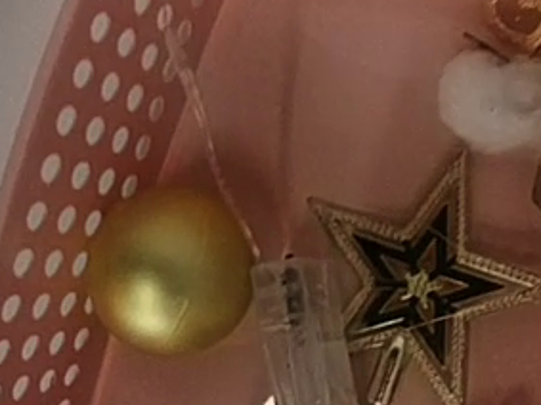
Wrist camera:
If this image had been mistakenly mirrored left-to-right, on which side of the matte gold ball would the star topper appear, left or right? left
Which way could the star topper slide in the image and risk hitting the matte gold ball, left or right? left
